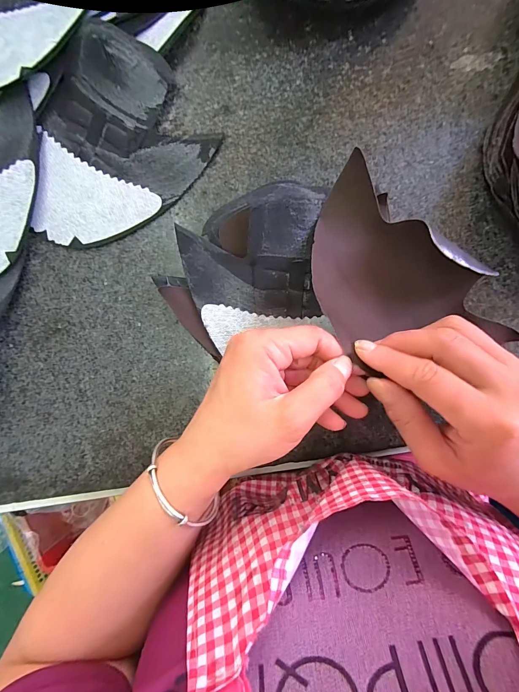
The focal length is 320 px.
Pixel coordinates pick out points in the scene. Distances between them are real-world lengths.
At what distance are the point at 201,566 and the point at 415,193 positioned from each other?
12.92 inches

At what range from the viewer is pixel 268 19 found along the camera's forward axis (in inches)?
10.19

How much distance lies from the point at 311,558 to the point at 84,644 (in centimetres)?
15.7

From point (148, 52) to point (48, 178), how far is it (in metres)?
0.130

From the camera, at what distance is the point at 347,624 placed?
0.175m

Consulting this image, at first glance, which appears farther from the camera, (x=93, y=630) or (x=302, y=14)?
(x=302, y=14)

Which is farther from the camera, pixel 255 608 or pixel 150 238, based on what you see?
pixel 150 238

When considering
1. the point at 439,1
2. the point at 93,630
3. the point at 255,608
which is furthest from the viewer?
the point at 439,1

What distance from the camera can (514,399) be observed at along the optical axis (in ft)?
0.551

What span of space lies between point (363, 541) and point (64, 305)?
30.4 cm

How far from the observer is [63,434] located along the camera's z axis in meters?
0.300

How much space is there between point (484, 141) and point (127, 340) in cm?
34.2

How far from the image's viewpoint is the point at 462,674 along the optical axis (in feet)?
0.495

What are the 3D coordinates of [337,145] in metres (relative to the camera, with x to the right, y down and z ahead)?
(0.065, -0.167, 0.265)

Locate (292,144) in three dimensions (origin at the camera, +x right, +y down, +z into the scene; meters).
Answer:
(0.027, -0.169, 0.267)

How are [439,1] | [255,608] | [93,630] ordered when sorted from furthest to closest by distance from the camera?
[439,1], [93,630], [255,608]

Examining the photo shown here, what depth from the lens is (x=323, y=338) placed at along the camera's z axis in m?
0.210

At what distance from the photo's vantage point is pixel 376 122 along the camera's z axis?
0.263 m

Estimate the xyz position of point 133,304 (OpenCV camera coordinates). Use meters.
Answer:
(-0.113, -0.037, 0.286)

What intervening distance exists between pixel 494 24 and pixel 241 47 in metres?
0.202

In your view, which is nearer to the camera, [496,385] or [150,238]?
[496,385]

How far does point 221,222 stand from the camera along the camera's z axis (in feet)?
0.837

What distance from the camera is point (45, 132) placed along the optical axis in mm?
271
